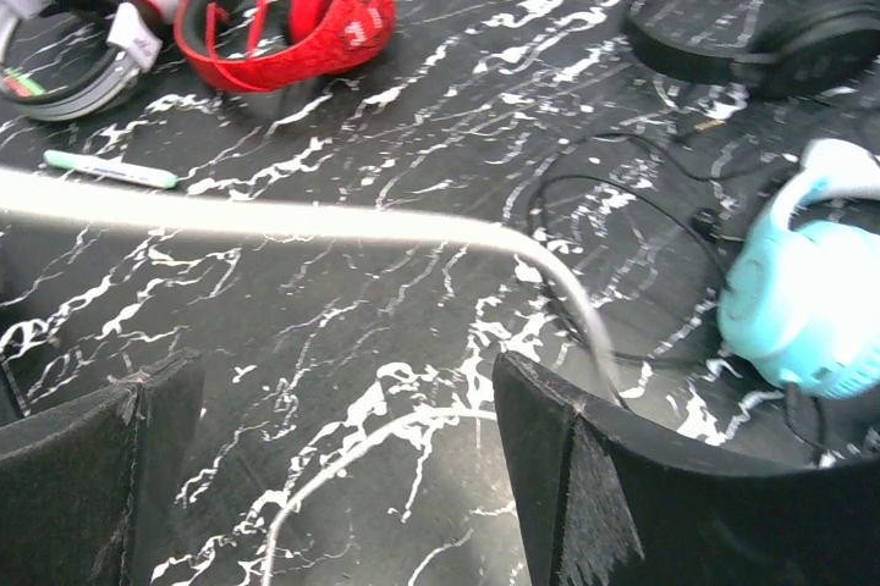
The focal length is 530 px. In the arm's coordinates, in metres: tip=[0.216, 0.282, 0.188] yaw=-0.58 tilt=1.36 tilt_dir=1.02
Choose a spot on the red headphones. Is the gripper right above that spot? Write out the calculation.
Red headphones: at (339, 29)
Where the gripper would land: (405, 470)
Offset right in the picture ≈ -0.030 m
Offset up in the picture ≈ 0.299 m
Picture right, in the arm's axes = (cos(yaw), sin(yaw)) = (cos(-0.58), sin(-0.58)) = (0.836, -0.548)
Picture up, in the arm's axes = (-sin(yaw), cos(yaw)) = (0.548, 0.836)
Move = offset right × picture right + offset up × picture up = -0.030 × (0.836, -0.548) + 0.299 × (0.548, 0.836) = (0.139, 0.266) m
New position = tip + move = (0.216, 0.282) + (0.139, 0.266) = (0.355, 0.548) m
Distance to move = √(0.139² + 0.266²) = 0.300 m
Lined up (within 0.02 m)? 0.300 ≥ 0.02, so no
